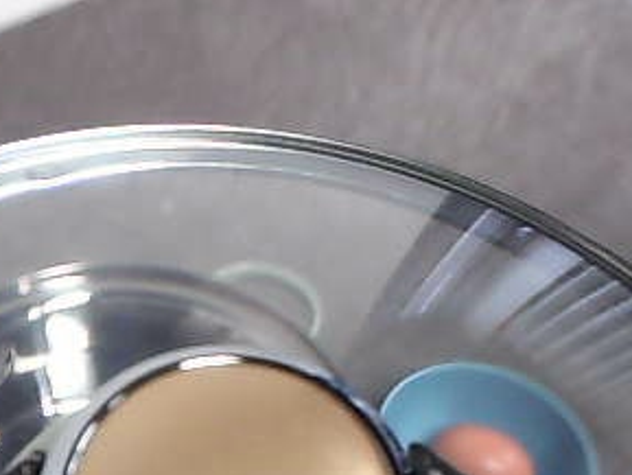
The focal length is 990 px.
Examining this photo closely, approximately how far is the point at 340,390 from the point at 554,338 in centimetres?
11.7

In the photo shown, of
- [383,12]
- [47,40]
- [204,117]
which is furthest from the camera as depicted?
[383,12]

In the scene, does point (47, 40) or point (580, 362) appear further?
point (47, 40)

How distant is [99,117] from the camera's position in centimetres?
83.1

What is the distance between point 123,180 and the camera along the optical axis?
218 millimetres

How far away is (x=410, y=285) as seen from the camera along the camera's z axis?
0.756ft

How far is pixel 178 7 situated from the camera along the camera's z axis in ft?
3.198

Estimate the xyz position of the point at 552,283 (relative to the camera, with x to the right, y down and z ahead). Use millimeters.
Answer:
(52, 10, 224)

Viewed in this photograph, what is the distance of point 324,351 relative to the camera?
0.721ft

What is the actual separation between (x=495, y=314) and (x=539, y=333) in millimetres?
10

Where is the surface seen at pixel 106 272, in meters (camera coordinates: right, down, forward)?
(-0.045, 0.007, 0.210)

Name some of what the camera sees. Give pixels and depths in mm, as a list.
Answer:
- plate [541,432]: 583 mm
- brown egg [484,458]: 581 mm

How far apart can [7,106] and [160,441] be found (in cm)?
77.7

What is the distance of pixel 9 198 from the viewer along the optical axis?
8.21 inches

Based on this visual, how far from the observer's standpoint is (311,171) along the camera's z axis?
0.231 meters

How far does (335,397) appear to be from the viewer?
114 millimetres

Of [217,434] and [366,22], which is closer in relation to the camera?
[217,434]

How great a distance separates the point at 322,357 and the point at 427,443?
39.3cm
